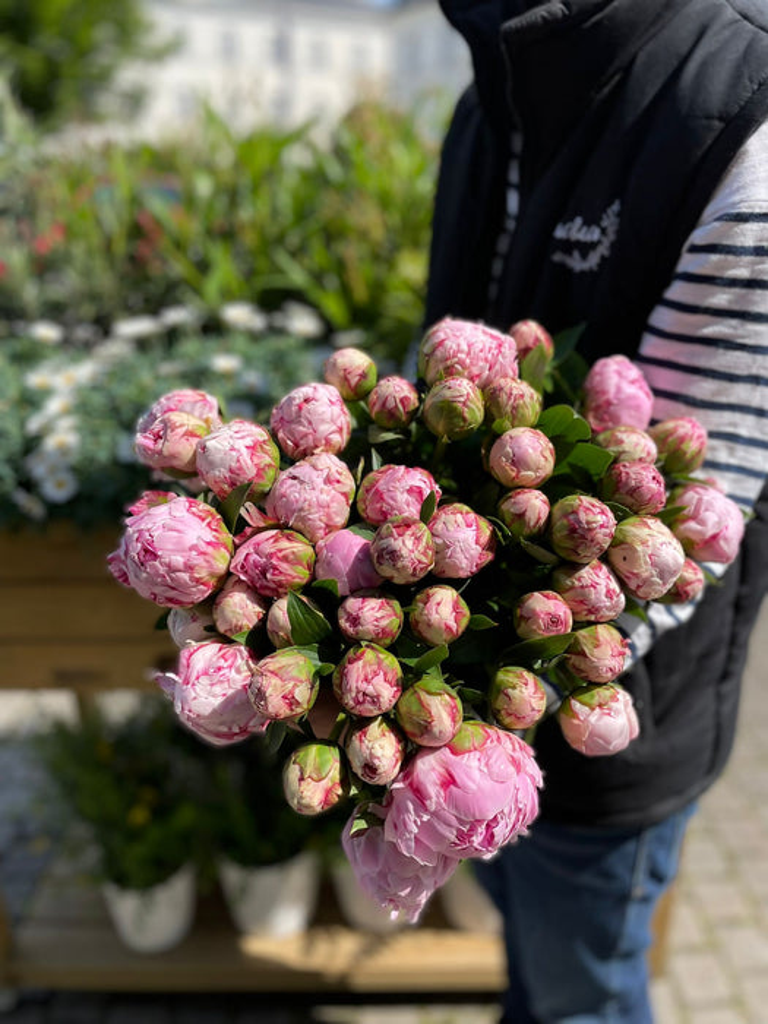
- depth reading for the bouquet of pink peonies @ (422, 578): 703 mm
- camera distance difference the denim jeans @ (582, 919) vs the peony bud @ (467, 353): 297 mm
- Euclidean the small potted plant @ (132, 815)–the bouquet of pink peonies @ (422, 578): 956 mm
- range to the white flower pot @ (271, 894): 1475 mm
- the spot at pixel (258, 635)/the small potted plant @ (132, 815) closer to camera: the spot at pixel (258, 635)
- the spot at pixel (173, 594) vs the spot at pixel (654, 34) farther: the spot at pixel (654, 34)
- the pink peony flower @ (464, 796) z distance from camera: 656 mm
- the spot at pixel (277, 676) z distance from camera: 656 mm
